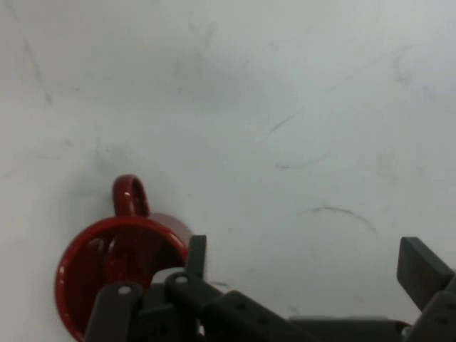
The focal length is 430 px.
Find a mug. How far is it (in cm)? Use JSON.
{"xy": [129, 246], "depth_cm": 38.3}
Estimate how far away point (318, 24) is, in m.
0.382
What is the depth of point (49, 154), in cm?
38.8
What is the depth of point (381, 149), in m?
0.383
